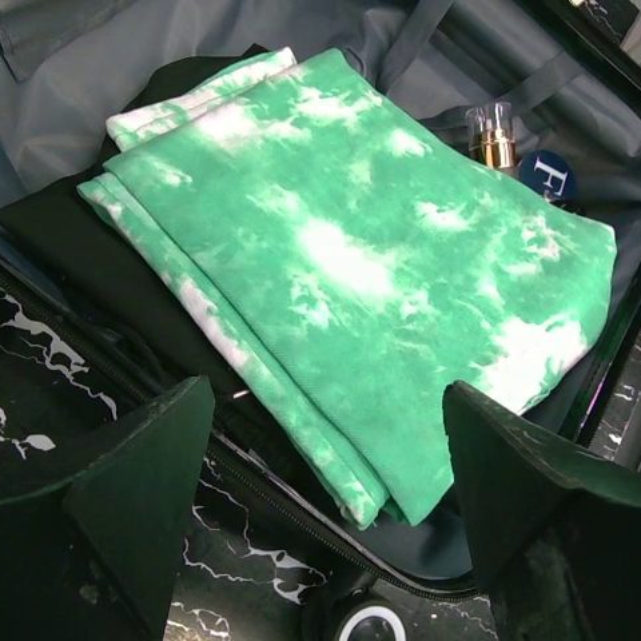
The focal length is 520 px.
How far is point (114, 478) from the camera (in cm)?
8.6
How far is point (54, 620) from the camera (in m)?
0.071
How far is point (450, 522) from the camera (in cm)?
31.4
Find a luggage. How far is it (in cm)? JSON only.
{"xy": [7, 103], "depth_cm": 31.2}
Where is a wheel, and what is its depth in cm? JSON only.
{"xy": [363, 617], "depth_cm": 30.5}
